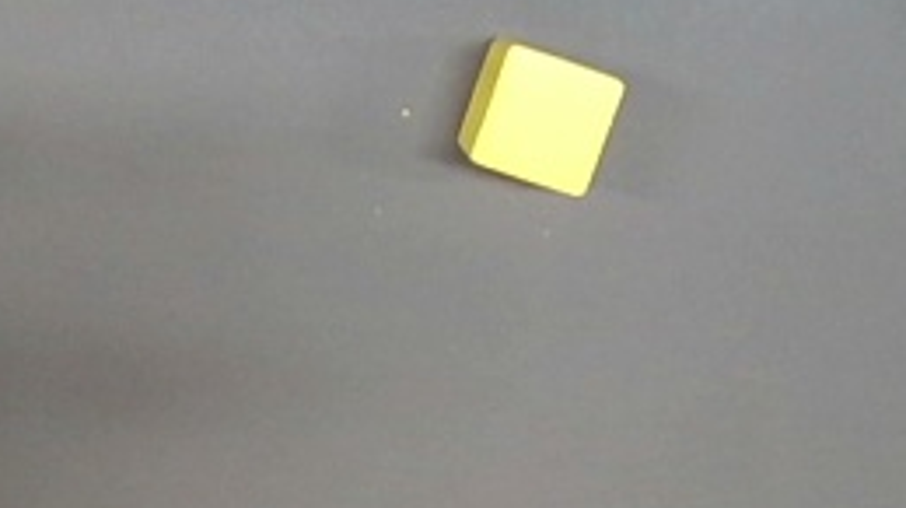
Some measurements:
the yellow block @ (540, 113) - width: 56 millimeters
